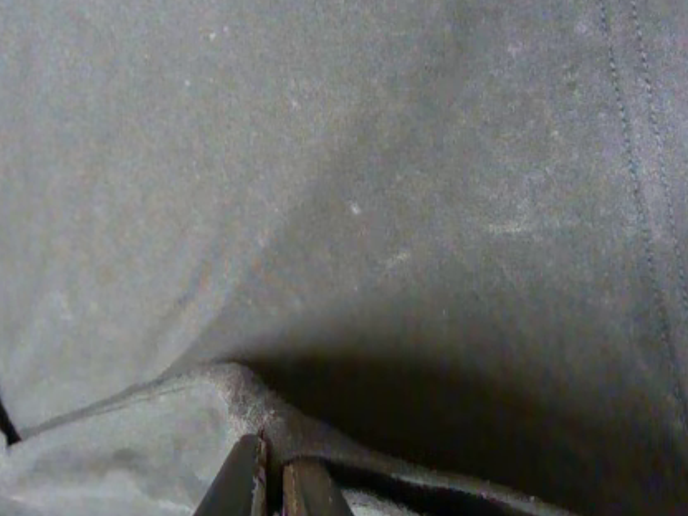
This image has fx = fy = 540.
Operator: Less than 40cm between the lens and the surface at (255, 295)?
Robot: yes
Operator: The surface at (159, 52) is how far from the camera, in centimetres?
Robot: Roughly 21.8cm.
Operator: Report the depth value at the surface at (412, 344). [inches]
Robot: Roughly 7.4in from the viewpoint.
